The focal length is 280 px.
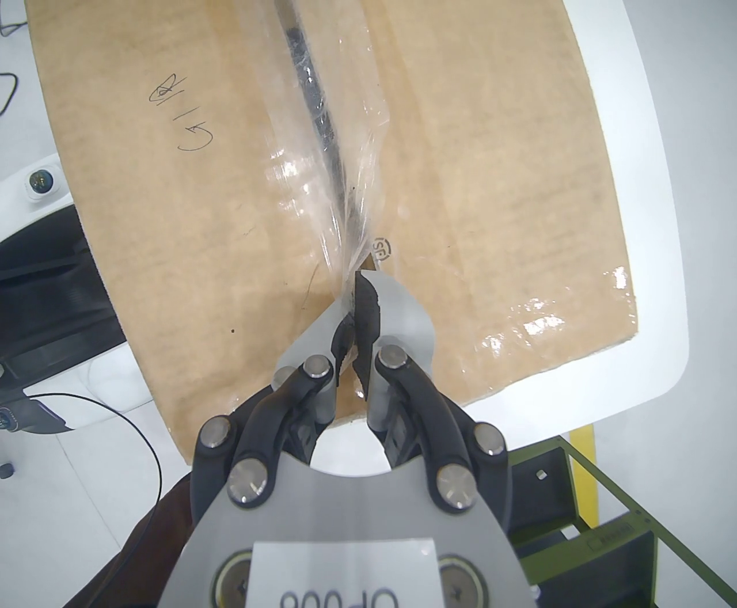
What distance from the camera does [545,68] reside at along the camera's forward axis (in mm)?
119

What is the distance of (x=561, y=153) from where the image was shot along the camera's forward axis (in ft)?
0.40

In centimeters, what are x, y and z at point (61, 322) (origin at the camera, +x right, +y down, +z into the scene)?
(-64.2, 6.8, 55.7)

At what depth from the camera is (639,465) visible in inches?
43.20

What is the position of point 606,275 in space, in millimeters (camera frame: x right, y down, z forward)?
(124, -8, 131)

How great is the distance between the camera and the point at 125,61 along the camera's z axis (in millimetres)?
113

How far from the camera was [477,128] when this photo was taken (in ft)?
0.40

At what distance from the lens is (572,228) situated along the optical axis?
0.13 meters

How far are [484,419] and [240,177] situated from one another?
34.3 cm

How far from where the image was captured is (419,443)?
0.220 feet

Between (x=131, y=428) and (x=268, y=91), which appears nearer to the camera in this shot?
(x=268, y=91)

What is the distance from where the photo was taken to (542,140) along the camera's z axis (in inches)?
4.80

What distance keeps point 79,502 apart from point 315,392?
163.4 centimetres

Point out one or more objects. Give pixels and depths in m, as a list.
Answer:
- closed brown cardboard box (488,150): 0.123 m

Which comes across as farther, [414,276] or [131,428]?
[131,428]

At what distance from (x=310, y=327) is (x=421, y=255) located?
0.06m

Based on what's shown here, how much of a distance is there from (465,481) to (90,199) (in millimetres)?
179

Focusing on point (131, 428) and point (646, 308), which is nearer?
point (646, 308)
